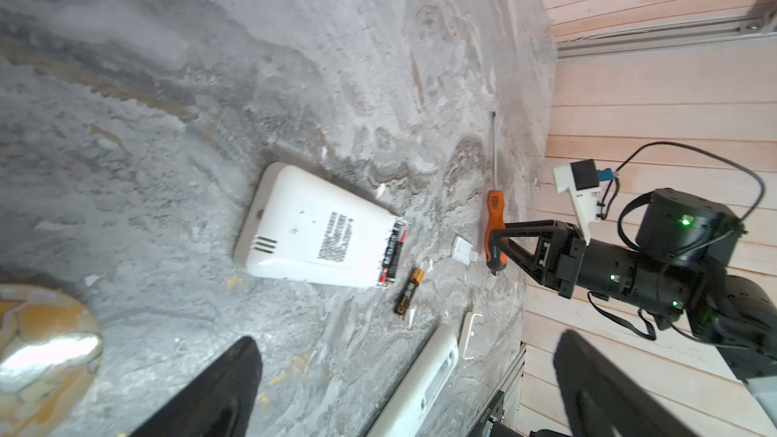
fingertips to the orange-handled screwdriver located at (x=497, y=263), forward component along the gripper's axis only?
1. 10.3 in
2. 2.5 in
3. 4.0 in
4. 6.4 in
1. 10.3 in
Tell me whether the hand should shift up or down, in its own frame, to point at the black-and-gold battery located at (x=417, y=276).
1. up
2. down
2. down
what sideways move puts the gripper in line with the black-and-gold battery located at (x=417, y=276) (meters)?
Right 0.013 m.
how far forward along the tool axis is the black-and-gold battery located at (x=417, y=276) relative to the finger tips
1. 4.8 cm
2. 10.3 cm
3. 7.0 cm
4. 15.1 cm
4. 15.1 cm
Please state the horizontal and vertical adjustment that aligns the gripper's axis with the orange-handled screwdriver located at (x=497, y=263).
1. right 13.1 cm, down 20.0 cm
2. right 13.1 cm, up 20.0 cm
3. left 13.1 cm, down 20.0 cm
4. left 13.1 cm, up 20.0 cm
1. right 13.1 cm, down 20.0 cm
